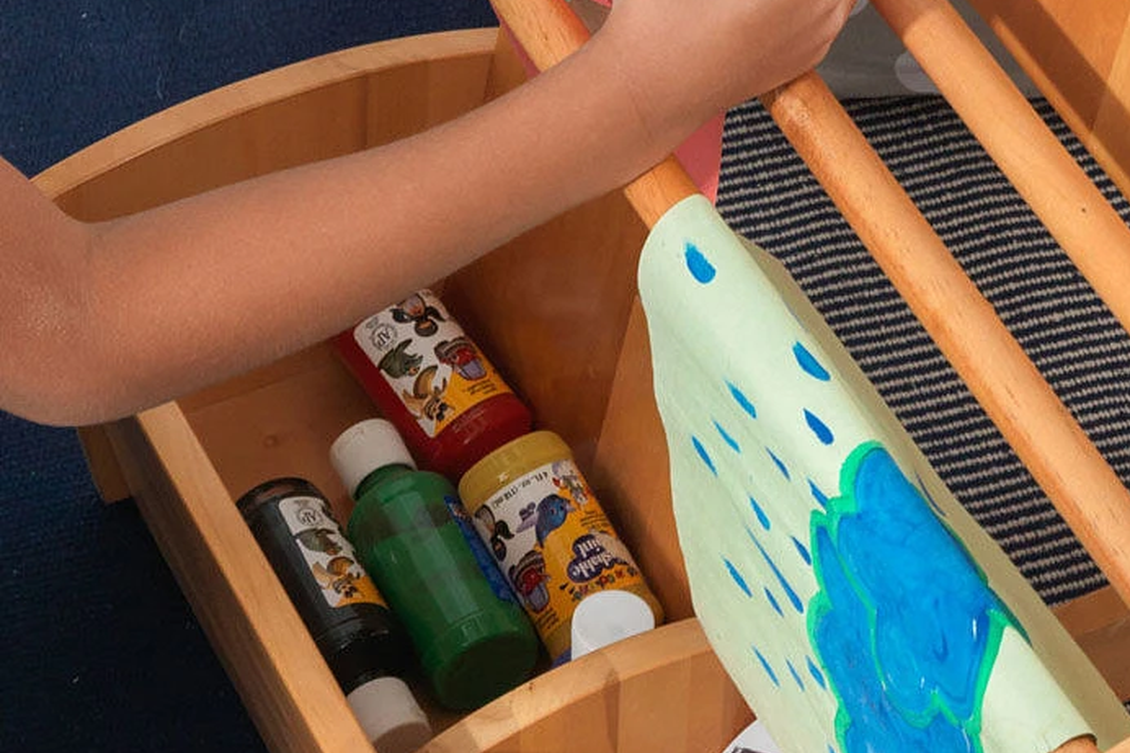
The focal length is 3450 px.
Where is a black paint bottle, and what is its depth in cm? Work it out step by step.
Pixel: (340, 610)
Endpoints: (271, 482), (412, 750)
Size in pixels = sqrt((412 - 271)^2 + (750 - 482)^2) = 303 px
Real size: about 12.5 cm
Distance = focal length * real size / size in pixels = 3450 * 12.5 / 303 = 142.3 cm
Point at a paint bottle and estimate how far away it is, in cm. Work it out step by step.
Pixel: (431, 570)
Endpoints: (353, 427), (500, 695)
Size in pixels = sqrt((500 - 353)^2 + (695 - 427)^2) = 306 px
Real size: about 12.8 cm
Distance = focal length * real size / size in pixels = 3450 * 12.8 / 306 = 144.3 cm
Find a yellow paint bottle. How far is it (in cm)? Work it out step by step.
Pixel: (549, 534)
Endpoints: (498, 448), (653, 621)
Size in pixels = sqrt((653 - 498)^2 + (621 - 448)^2) = 232 px
Real size: about 9.9 cm
Distance = focal length * real size / size in pixels = 3450 * 9.9 / 232 = 147.2 cm
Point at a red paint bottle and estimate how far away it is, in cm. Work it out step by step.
Pixel: (433, 384)
Endpoints: (368, 317), (495, 448)
Size in pixels = sqrt((495 - 368)^2 + (448 - 317)^2) = 182 px
Real size: about 8.0 cm
Distance = focal length * real size / size in pixels = 3450 * 8.0 / 182 = 151.6 cm
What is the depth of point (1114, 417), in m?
1.72
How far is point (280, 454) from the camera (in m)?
1.53
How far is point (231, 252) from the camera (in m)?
1.16
